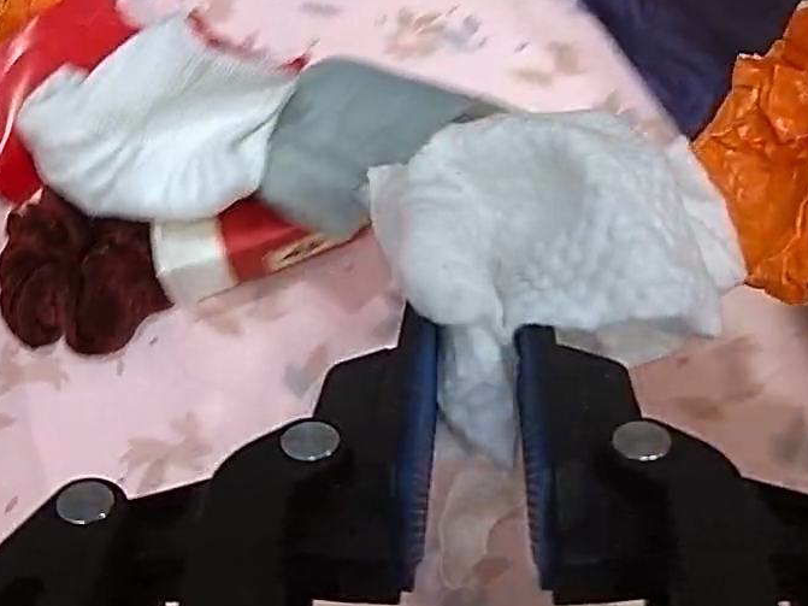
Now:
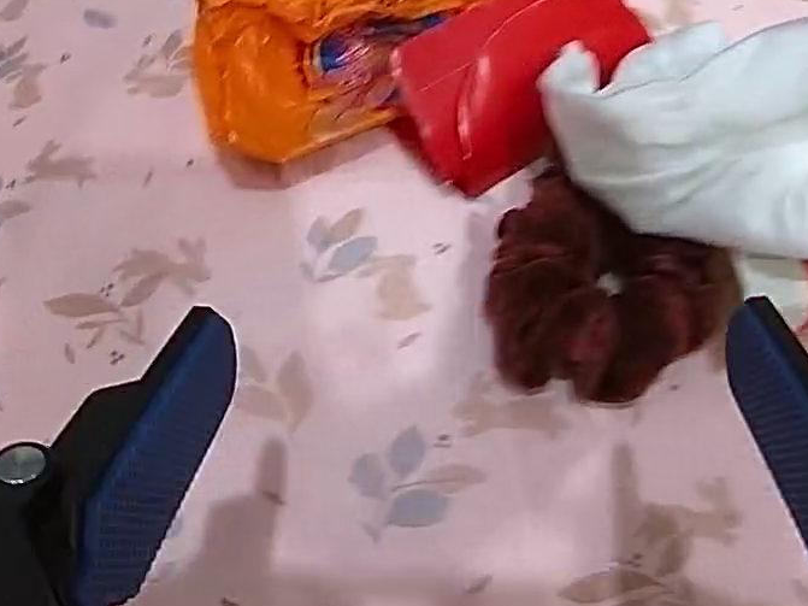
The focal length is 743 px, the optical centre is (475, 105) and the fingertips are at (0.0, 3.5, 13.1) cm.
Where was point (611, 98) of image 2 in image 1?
[33, 110]
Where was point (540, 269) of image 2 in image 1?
[17, 256]
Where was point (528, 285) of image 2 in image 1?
[14, 270]
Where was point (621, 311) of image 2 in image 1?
[73, 281]
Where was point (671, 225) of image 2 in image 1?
[108, 208]
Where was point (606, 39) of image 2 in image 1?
[93, 55]
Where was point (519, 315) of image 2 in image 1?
[9, 293]
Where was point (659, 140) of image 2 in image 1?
[68, 140]
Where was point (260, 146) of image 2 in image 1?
out of view
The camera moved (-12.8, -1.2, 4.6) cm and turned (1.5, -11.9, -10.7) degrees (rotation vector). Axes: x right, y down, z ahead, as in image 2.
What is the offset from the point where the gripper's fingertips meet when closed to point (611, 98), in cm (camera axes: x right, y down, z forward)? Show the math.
Same point in image 1: (33, 110)
Lens distortion: too large to triangulate
Estimated depth ≈ 18.2 cm
Right of the camera = (x - centre x) * depth / focal length = (611 - 475) * 18.2 / 743 = 3.3 cm
Down from the camera = (y - centre y) * depth / focal length = (98 - 105) * 18.2 / 743 = -0.2 cm
Offset = (right, down, depth) - fingertips = (3.3, -0.2, 18.2) - (0.0, 3.5, 13.1) = (3.3, -3.7, 5.1) cm
Between the fingers? no
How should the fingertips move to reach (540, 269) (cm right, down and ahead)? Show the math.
Same point in image 1: (17, 256)
Lens distortion: too large to triangulate
Estimated depth ≈ 18.9 cm
Right of the camera = (x - centre x) * depth / focal length = (540 - 475) * 18.9 / 743 = 1.7 cm
Down from the camera = (y - centre y) * depth / focal length = (269 - 105) * 18.9 / 743 = 4.2 cm
Offset = (right, down, depth) - fingertips = (1.7, 4.2, 18.9) - (0.0, 3.5, 13.1) = (1.7, 0.7, 5.8) cm
Between the fingers? no
